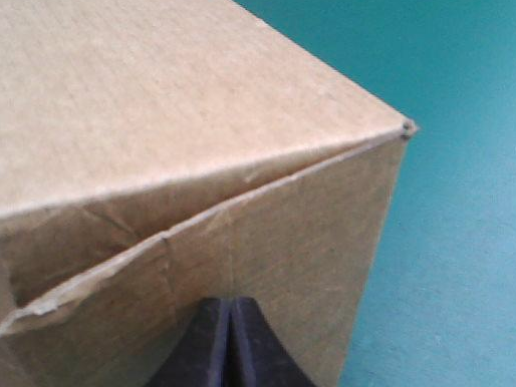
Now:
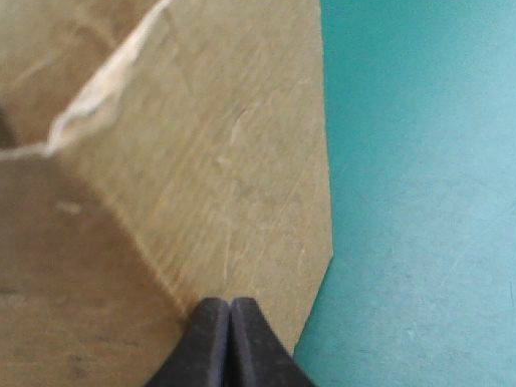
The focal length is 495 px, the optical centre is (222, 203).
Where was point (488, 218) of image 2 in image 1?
[506, 247]
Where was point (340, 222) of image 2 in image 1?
[378, 239]
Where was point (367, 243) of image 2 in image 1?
[401, 258]
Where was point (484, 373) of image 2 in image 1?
[499, 373]
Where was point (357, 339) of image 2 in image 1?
[389, 336]
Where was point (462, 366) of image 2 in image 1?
[480, 365]
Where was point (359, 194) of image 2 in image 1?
[396, 218]
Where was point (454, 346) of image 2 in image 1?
[474, 348]
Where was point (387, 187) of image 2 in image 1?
[420, 216]
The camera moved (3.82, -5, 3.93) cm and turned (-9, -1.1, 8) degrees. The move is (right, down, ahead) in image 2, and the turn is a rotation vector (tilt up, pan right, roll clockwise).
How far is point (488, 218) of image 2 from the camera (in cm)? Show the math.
In image 1: (506, 247)
Lens distortion: small
Without the rotation = (506, 247) rotated by (9, 1.1, -8) degrees = (518, 128)
Shift in y = 128 - 218 = -90 px
Pixels from centre = 128 - 203 = -75 px
Depth = (focal length × move down - pixels from centre × move ahead) / shift = (495 × (-5) - (-75) × 3.93) / (-90) = (-2475 - (-294.75)) / (-90) = -2180.25 / (-90) = 24.2 cm
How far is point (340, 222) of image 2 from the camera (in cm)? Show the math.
In image 1: (378, 239)
Lens distortion: small
Without the rotation = (378, 239) rotated by (9, 1.1, -8) degrees = (387, 138)
Shift in y = 138 - 222 = -84 px
Pixels from centre = 138 - 203 = -65 px
Depth = (focal length × move down - pixels from centre × move ahead) / shift = (495 × (-5) - (-65) × 3.93) / (-84) = (-2475 - (-255.45)) / (-84) = -2219.55 / (-84) = 26.4 cm
